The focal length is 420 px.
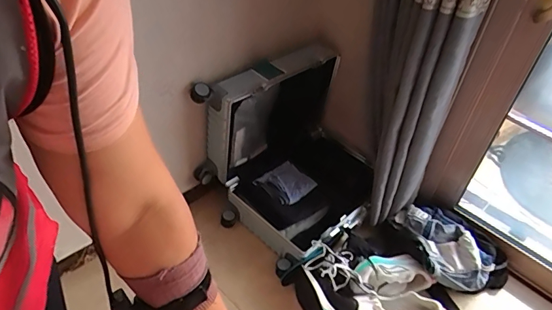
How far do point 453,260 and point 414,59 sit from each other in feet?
2.111

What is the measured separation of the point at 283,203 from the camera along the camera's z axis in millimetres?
1434

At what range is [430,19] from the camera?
1.080 metres

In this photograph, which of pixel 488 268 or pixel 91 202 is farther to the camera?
pixel 488 268

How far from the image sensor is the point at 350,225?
140.5 cm

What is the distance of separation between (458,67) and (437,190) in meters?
0.603

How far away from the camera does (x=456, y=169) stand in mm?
1544

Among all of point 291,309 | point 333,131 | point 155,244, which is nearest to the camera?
point 155,244

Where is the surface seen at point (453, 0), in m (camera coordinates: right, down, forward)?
(0.439, -0.382, 1.037)

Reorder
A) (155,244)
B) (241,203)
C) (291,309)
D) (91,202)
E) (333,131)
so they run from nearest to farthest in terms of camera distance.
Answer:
(91,202) < (155,244) < (291,309) < (241,203) < (333,131)

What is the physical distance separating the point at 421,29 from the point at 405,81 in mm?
170

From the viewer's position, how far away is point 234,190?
4.783 ft

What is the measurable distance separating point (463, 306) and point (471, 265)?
0.130 m

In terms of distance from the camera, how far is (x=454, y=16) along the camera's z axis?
1.034m

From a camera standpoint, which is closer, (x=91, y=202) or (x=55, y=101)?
(x=55, y=101)

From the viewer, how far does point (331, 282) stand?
4.053 ft

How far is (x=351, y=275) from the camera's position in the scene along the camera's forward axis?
1.270 metres

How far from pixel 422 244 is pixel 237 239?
0.617 metres

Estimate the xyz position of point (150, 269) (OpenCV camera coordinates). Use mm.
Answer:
(-123, 112, 411)

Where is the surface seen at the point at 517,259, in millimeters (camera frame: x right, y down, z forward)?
(794, 344, 1381)

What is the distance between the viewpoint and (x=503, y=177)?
70.77 inches

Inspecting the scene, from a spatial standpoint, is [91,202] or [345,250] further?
[345,250]

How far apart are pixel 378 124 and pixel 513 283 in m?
0.690
